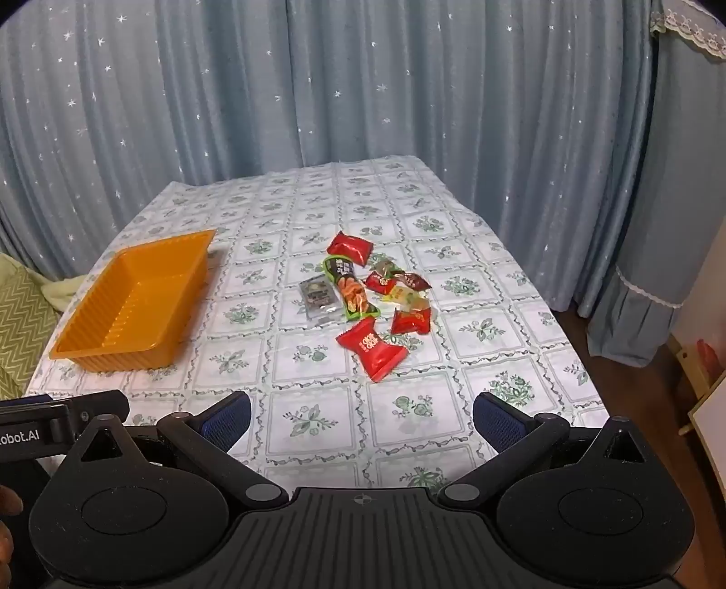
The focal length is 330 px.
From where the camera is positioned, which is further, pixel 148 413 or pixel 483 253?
pixel 483 253

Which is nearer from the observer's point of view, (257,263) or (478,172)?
(257,263)

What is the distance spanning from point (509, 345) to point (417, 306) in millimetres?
123

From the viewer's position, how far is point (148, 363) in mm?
367

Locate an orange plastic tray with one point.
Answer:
(91, 349)

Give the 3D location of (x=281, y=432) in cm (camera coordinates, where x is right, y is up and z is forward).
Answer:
(-7.9, -11.7, 31.2)

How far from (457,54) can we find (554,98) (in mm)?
393

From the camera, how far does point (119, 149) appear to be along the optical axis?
0.800 meters

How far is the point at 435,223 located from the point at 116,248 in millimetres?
734

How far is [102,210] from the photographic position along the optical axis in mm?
901

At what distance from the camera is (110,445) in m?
0.067

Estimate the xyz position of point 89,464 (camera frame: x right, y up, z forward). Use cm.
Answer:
(-6.0, -3.3, 5.1)

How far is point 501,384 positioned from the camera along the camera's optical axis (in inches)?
13.00

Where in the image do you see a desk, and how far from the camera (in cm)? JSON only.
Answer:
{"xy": [318, 426], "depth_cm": 31.6}

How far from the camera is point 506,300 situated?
1.396 feet

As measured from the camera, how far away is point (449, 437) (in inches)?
11.55

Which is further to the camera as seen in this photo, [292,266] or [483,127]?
[483,127]

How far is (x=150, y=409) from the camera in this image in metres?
0.336

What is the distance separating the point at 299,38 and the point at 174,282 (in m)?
0.724
